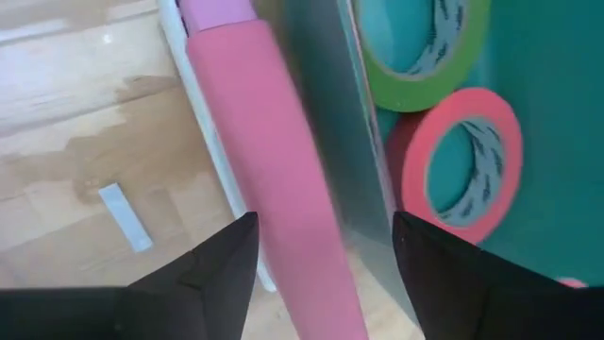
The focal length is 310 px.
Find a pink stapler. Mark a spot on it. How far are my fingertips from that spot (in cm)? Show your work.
Where the fingertips would meet: at (328, 223), depth ~ 10.9 cm
Pink stapler: at (274, 179), depth ~ 11.3 cm
Ahead = object depth - fingertip depth = 11.3 - 10.9 = 0.4 cm
Right of the fingertips ~ -2.0 cm
Down from the fingertips ~ -1.6 cm
Straight-line distance = sqrt(ahead**2 + right**2 + down**2) = sqrt(0.4**2 + (-2.0)**2 + (-1.6)**2) = 2.6 cm
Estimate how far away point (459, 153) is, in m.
0.23
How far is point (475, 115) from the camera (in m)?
0.20
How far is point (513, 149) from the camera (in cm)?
22.3
